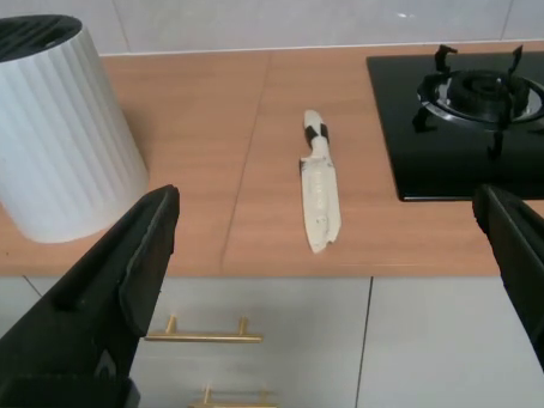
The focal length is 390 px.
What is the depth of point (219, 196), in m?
0.462
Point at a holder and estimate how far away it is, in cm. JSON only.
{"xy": [36, 127], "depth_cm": 34.6}
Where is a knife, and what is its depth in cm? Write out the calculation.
Location: (319, 196)
Edges: (300, 182), (336, 178)
Apparent size = √((336 - 300)² + (182 - 178)²) = 36 px
True size ≈ 4.3 cm
Distance from the camera = focal length × true size / apparent size = 390 × 4.3 / 36 = 46.6 cm
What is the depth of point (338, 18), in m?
0.779
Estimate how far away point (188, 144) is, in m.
0.552
